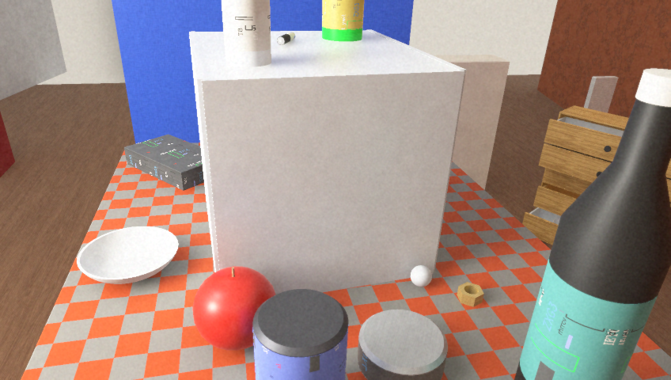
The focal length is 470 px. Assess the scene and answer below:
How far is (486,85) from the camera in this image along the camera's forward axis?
2353 millimetres

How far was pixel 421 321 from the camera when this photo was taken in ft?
1.55

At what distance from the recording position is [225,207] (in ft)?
1.56

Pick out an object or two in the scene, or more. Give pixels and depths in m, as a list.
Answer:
- box (168, 161): 0.807 m
- bowl (127, 254): 0.610 m
- can (401, 347): 0.440 m
- nut (470, 294): 0.546 m

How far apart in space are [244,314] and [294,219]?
11.5cm

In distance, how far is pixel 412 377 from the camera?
41.8cm

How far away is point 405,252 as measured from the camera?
571mm

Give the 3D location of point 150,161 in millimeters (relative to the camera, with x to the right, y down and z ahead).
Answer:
(-319, -50, 814)

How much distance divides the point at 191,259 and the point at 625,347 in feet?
1.58

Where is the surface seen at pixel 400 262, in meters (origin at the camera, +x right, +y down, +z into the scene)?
(0.080, 0.089, 0.577)

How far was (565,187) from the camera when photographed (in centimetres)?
230.8

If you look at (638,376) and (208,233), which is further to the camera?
(208,233)

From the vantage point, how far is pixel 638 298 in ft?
1.07

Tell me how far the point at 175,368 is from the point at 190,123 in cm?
75.7

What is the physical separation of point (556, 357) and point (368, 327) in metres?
0.17

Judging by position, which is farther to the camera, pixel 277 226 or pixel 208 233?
pixel 208 233

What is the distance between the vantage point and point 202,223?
0.69 metres
